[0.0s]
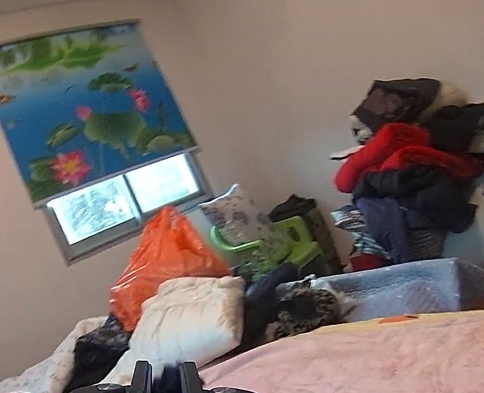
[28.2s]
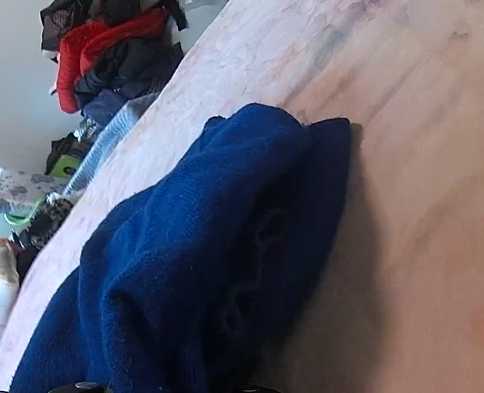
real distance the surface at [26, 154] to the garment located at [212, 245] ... 3.3 m
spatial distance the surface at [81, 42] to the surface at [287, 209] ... 1.8 m
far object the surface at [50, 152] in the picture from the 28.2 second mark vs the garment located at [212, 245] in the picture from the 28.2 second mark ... The surface at [50, 152] in the picture from the 28.2 second mark
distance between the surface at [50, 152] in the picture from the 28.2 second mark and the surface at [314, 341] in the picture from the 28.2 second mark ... 3.1 m
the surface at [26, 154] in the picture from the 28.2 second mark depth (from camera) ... 2.9 m
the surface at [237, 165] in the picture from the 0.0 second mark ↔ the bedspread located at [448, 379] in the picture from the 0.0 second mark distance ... 2.7 m
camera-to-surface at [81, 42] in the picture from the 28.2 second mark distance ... 1.7 m
